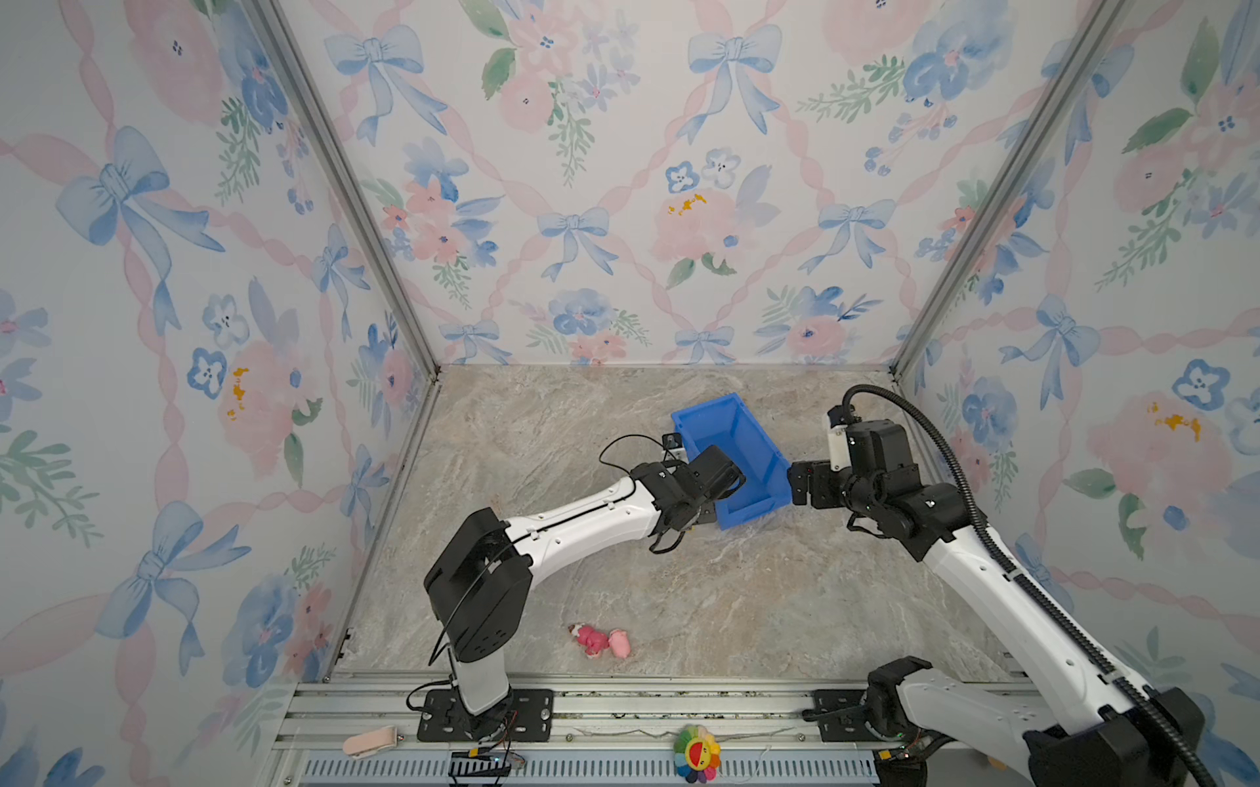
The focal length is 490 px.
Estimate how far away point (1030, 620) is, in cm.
44.2
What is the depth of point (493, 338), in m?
1.194
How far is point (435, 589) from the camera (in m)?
0.497
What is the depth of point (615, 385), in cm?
119.4
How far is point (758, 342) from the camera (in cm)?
120.6
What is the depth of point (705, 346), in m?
1.215
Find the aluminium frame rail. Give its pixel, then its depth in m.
(766, 721), 0.769 m
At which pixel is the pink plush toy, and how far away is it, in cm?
(593, 642), 79.3 cm
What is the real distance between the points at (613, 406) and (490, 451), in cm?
29.4
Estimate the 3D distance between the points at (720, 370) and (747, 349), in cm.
8.5
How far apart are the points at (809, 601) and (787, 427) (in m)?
0.392
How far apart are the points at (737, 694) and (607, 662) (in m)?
0.217
